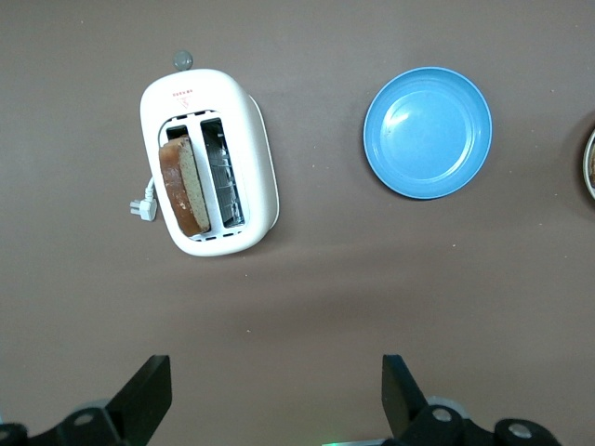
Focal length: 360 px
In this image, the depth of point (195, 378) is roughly 64.4 cm.
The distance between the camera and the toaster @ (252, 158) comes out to 42.9 cm.
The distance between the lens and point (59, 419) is 66.0 cm.
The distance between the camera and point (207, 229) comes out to 41.8 cm.
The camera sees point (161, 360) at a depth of 14.4 cm.
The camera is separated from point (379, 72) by 56.0 cm.
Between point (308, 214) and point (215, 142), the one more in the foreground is point (215, 142).
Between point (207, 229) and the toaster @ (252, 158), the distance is 9.9 cm.
